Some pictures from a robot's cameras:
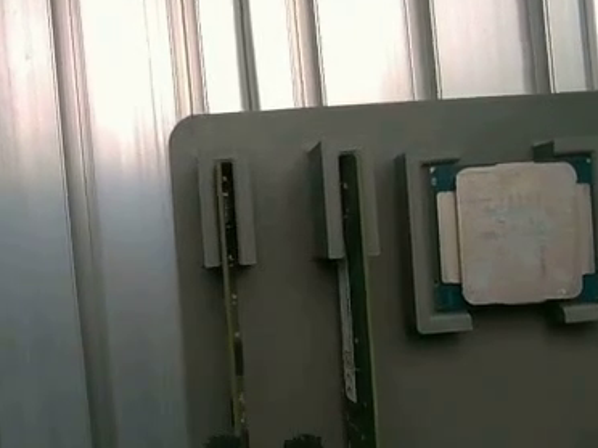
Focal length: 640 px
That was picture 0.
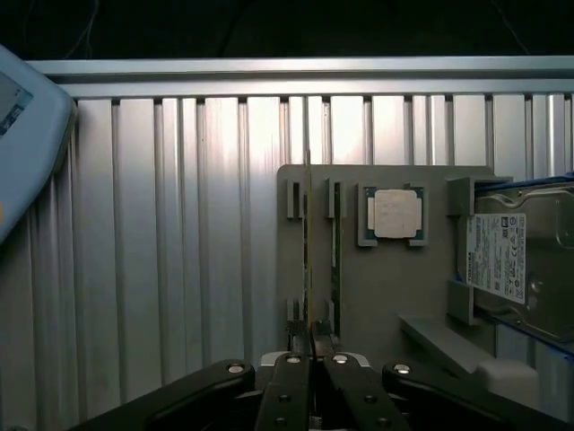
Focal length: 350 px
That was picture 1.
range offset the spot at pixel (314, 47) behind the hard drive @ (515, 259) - 891 mm
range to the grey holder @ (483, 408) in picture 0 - 214 mm
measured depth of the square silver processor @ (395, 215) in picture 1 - 317 mm
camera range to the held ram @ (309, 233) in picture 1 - 324 mm
